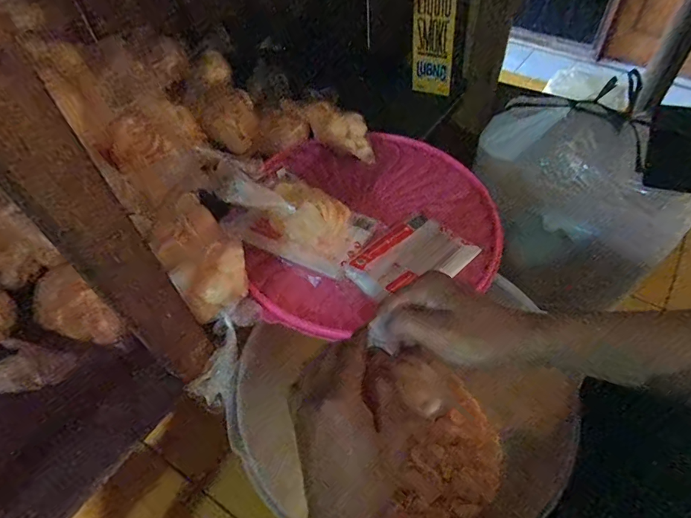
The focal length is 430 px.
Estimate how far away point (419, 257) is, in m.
0.503
